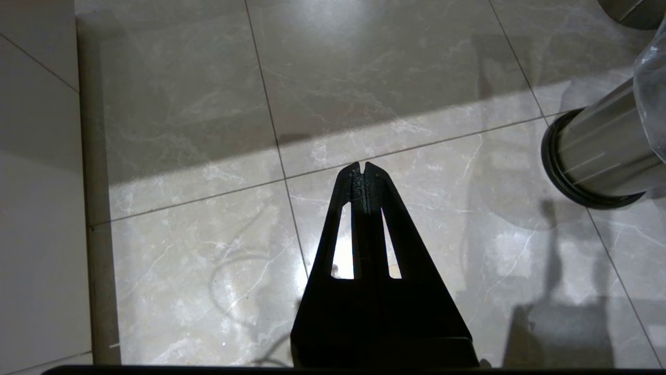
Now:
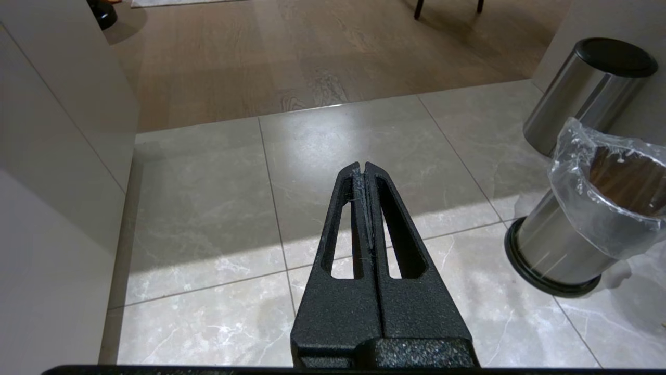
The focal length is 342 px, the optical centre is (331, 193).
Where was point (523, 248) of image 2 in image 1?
[564, 150]
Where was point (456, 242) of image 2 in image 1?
[484, 143]
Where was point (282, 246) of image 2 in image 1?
[278, 149]
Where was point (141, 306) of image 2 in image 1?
[129, 221]
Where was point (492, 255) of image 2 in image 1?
[525, 159]
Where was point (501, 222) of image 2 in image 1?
[542, 117]
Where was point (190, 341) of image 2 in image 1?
[186, 258]
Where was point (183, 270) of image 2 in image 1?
[168, 180]
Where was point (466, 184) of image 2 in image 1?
[506, 65]
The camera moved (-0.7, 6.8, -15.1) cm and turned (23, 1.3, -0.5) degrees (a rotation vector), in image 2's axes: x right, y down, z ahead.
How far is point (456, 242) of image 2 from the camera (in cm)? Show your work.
Same point in image 1: (484, 143)
Lens distortion: small
With the camera's turn undone = (484, 143) rotated by (-23, -1.3, 0.5) degrees = (478, 284)
Disparity in y = 284 − 242 = 42 px
Pixels from centre = 284 − 193 = 91 px
Depth = (focal length × move down − pixels from centre × move ahead) ÷ disparity = (342 × 6.8 − 91 × (-15.1)) ÷ 42 = (2325.6 − (-1374.1)) ÷ 42 = 3699.7 ÷ 42 = 88.1 cm
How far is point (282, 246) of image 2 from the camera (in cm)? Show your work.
Same point in image 1: (278, 149)
Lens distortion: small
With the camera's turn undone = (278, 149) rotated by (-23, -1.3, 0.5) degrees = (268, 289)
Disparity in y = 289 − 246 = 43 px
Pixels from centre = 289 − 193 = 96 px
Depth = (focal length × move down − pixels from centre × move ahead) ÷ disparity = (342 × 6.8 − 96 × (-15.1)) ÷ 43 = (2325.6 − (-1449.6)) ÷ 43 = 3775.2 ÷ 43 = 87.8 cm
